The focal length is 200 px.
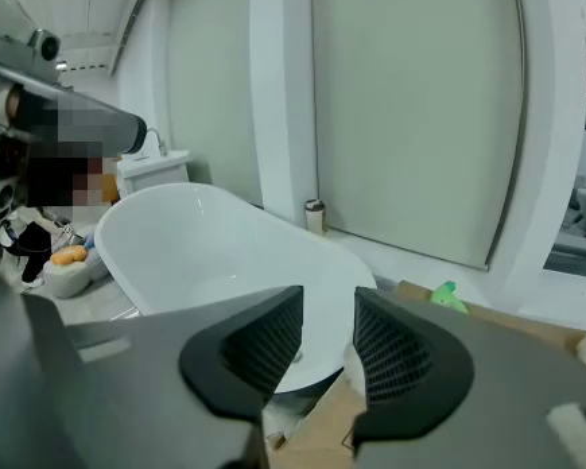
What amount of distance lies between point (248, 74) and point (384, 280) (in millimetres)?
1246

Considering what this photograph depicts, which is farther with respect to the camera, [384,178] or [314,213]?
[314,213]

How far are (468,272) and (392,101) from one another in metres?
0.73

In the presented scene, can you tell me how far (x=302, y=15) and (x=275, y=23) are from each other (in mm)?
133

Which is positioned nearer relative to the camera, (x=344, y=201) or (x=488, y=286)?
(x=488, y=286)

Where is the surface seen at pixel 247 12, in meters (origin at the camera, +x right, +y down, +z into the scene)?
(-0.332, -1.201, 0.741)

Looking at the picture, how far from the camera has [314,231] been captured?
37.03 inches

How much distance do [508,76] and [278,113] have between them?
84.2 centimetres

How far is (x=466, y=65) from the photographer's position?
34.6 centimetres

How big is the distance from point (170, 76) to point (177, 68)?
0.21 metres

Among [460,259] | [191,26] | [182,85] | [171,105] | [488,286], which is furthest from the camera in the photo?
[171,105]

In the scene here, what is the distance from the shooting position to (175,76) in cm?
149.1

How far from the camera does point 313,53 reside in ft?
2.14

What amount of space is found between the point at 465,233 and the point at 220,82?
5.293 feet

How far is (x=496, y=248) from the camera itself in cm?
53.7

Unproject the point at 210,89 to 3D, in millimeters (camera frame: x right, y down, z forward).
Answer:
(-629, -982, 1199)

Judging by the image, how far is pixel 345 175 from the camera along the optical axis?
833 mm

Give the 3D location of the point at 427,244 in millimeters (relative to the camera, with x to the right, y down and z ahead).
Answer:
(544, 61, 727)

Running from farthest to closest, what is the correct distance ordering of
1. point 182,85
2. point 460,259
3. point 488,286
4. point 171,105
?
point 171,105
point 182,85
point 460,259
point 488,286

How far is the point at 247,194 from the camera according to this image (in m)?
1.39

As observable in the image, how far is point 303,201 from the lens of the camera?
92.6 cm

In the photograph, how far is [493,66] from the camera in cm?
29.2
